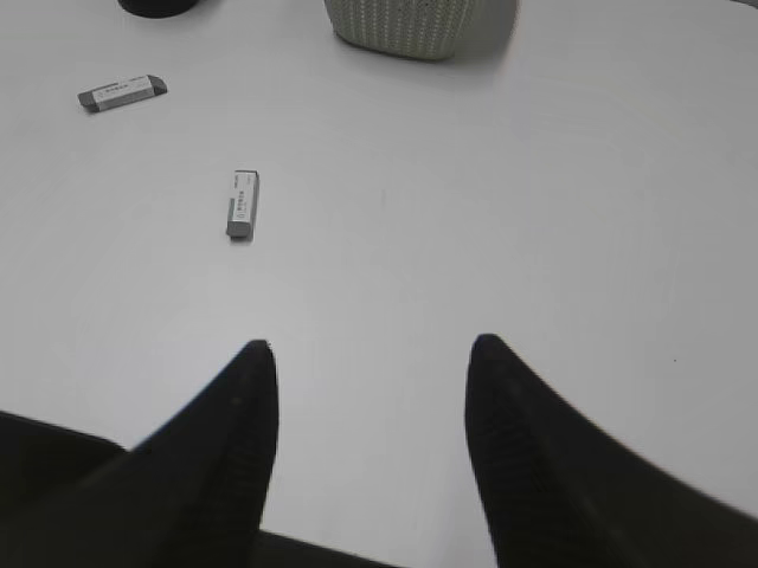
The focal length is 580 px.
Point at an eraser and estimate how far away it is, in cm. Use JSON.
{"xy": [143, 88], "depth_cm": 45.5}
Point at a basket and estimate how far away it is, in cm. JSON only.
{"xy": [409, 28], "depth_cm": 47.4}
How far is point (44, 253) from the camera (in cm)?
38.2
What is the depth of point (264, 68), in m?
0.490
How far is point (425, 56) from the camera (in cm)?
49.9
